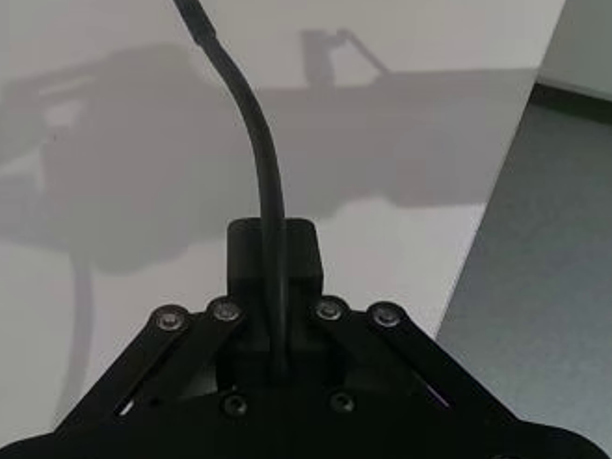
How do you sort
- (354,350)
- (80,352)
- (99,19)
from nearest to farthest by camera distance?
(354,350) < (80,352) < (99,19)

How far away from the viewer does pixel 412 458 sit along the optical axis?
0.371 feet

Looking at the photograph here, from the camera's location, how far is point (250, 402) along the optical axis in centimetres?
12.1

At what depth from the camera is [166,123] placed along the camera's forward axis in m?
0.311

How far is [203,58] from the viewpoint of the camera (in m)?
0.341

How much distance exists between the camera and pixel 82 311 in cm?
25.3

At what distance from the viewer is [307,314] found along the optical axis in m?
0.154

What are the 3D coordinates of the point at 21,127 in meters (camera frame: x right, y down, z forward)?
(-0.117, -0.042, 0.290)

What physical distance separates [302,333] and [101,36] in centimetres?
23.2

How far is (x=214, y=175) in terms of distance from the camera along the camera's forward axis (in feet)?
0.988

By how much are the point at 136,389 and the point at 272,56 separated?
239 mm

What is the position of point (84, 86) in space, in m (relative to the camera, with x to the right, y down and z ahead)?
(-0.097, -0.063, 0.312)

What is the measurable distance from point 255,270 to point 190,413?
5.0 centimetres

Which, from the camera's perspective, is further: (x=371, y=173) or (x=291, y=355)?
(x=371, y=173)

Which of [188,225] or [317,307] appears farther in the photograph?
[188,225]

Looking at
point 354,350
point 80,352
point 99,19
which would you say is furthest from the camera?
point 99,19

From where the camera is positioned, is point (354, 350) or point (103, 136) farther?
point (103, 136)

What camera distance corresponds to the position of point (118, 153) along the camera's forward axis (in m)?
0.295

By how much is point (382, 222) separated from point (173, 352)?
0.172m

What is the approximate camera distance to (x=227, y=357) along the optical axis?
0.486 feet

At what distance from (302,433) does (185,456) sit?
0.018 metres

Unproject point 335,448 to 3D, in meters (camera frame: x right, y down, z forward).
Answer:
(0.004, 0.033, 0.113)

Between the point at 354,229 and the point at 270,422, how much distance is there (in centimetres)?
18.7
